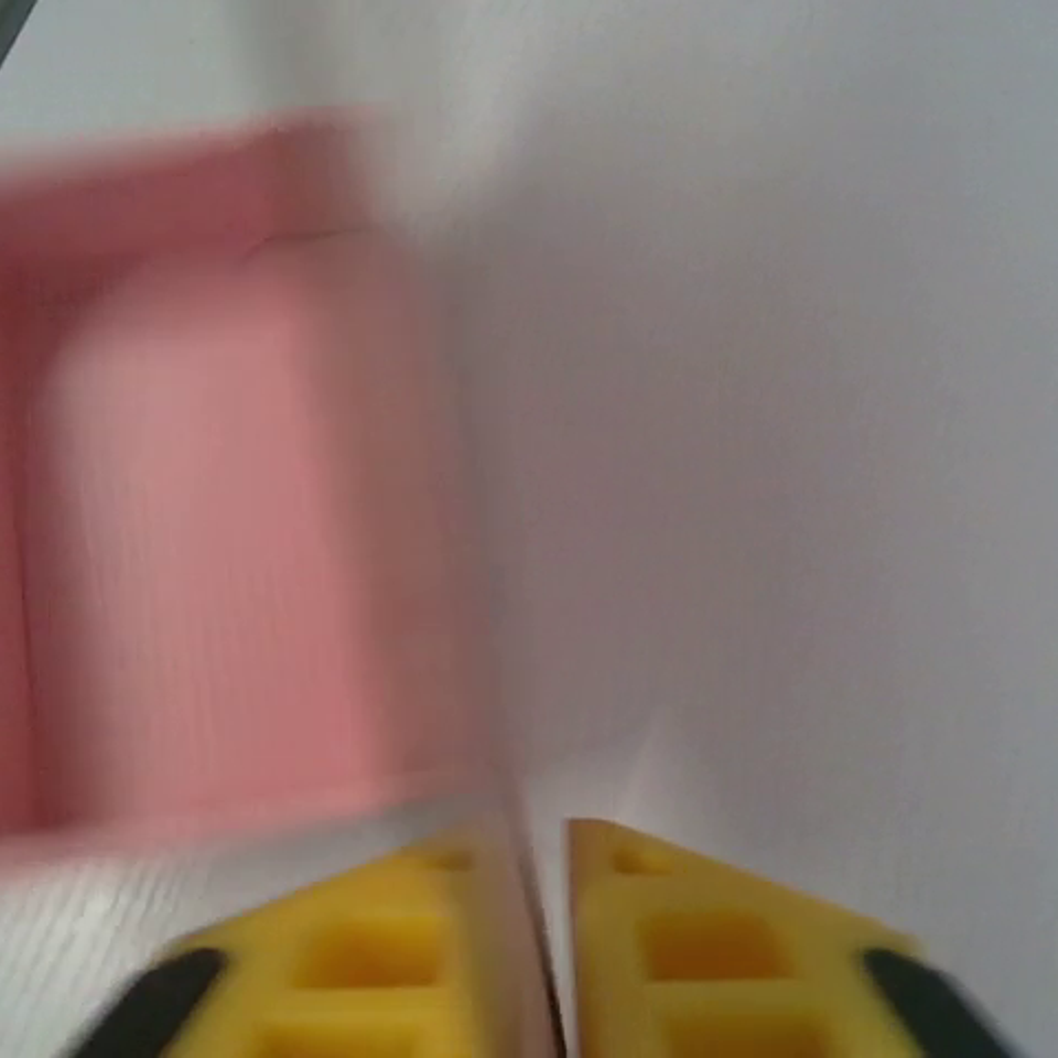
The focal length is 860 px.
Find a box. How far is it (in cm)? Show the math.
Pixel: (177, 585)
Opposite edges: (103, 158), (208, 840)
Apparent size = sqrt((208 - 103)^2 + (840 - 158)^2) = 690 px
Real size ≈ 16.9 cm
Depth = focal length * real size / apparent size = 860 * 16.9 / 690 = 21.1 cm
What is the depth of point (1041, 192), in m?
0.220
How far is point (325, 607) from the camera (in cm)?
21.0
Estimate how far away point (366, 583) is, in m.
0.210
